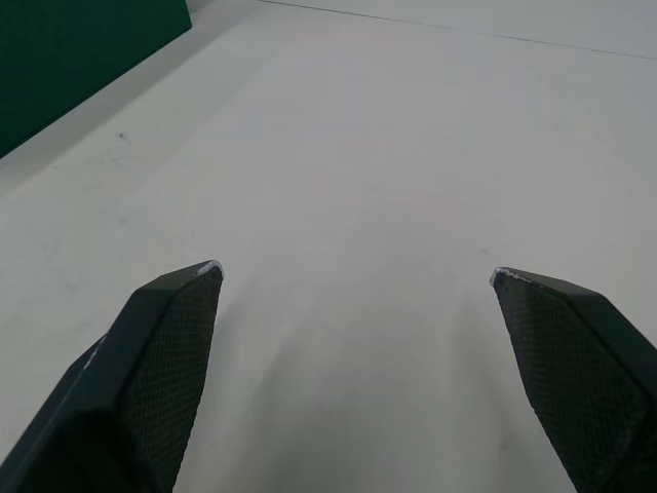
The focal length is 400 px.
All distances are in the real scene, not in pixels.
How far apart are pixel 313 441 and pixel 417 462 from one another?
2.6 cm

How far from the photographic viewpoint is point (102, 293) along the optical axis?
13.6cm

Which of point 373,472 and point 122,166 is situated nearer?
point 373,472

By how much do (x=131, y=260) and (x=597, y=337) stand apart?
0.141m

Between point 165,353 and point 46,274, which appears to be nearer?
point 165,353

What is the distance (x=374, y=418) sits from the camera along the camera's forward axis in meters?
0.103

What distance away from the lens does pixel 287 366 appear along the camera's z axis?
114 mm

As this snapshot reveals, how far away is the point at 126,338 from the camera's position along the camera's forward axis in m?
0.063

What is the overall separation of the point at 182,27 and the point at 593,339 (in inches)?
11.80

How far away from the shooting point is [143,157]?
0.186 metres

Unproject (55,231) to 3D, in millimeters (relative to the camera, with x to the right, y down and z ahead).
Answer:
(-107, -7, 156)

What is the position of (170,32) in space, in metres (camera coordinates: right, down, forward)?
(-0.104, -0.144, 0.262)

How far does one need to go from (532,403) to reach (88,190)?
0.594ft

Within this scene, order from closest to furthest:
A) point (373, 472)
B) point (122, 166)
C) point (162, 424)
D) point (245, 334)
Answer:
point (162, 424), point (373, 472), point (245, 334), point (122, 166)

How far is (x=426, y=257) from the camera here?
137 mm

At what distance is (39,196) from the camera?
17.1cm

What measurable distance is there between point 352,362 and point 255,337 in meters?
0.030

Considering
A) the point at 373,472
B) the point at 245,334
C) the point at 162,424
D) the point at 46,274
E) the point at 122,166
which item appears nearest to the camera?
the point at 162,424

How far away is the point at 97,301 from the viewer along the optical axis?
0.134 metres

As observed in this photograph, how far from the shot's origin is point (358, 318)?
0.122m

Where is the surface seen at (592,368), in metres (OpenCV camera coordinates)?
(0.044, 0.020, 0.065)

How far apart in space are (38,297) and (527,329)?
151 millimetres

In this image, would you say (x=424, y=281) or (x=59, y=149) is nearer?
(x=424, y=281)
